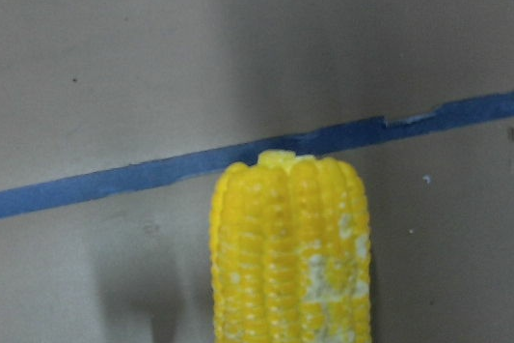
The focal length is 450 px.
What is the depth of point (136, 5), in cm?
16.1
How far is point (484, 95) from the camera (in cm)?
16.7
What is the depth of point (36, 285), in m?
0.168
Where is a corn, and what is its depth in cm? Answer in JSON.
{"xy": [289, 237], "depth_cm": 12.4}
